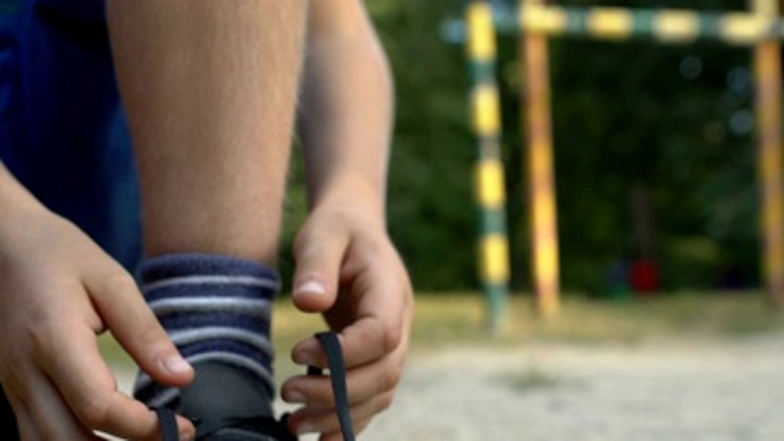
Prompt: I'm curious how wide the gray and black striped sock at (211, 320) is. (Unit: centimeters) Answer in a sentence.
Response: That'd be about 7.0cm.

